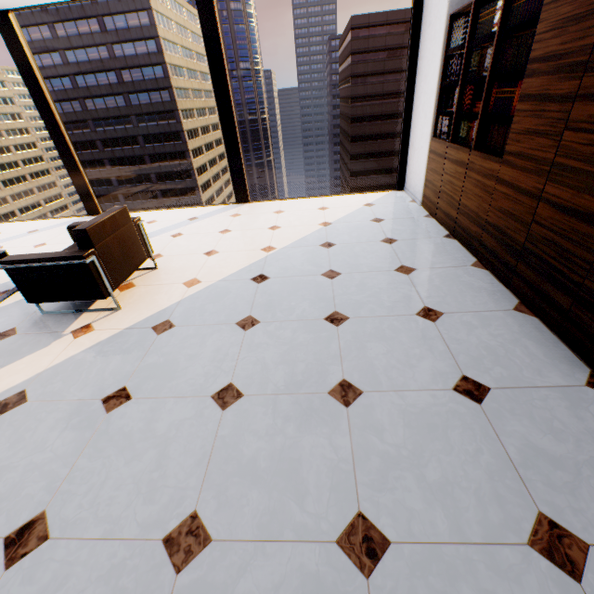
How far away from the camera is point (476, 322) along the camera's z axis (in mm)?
2273

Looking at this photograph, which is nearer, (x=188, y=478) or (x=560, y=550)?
(x=560, y=550)

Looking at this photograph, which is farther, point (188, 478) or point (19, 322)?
point (19, 322)

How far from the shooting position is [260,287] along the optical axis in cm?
301

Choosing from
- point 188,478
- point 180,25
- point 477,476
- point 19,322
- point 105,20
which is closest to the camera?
point 477,476

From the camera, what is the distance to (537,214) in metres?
2.17

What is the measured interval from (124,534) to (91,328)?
1.90 meters

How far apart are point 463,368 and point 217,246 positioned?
10.5 feet

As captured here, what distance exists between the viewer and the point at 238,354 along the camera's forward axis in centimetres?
222

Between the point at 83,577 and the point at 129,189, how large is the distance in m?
75.2

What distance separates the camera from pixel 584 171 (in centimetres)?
178

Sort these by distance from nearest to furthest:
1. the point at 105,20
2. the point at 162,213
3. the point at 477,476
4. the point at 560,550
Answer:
the point at 560,550 < the point at 477,476 < the point at 162,213 < the point at 105,20

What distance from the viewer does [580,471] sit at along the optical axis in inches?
53.7

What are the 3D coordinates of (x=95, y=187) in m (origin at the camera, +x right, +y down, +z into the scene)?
(-43.03, -23.45, 63.31)

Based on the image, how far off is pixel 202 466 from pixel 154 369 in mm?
898

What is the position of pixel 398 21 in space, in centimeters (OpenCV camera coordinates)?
(1564, -4236, 4572)

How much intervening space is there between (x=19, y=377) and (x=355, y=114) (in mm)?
61451

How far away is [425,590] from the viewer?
109 cm

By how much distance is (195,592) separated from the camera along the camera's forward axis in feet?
3.74

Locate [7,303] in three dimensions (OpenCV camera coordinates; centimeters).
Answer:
(-313, 7, 321)

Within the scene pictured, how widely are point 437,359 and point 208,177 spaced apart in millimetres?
75022

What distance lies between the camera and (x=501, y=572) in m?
1.11

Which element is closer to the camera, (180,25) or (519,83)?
(519,83)
